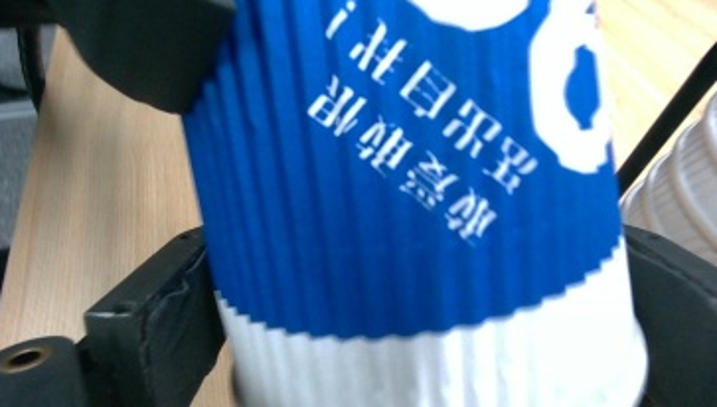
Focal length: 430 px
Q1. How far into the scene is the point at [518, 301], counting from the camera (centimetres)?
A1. About 6.0 cm

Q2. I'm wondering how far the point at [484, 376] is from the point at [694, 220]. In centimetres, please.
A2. About 9.4 cm

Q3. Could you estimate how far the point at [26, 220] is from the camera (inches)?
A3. About 8.2 in

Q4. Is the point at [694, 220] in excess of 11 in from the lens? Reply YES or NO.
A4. NO

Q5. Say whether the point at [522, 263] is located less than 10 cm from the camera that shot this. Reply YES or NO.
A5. YES

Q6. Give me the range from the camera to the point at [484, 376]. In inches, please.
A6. About 2.4 in

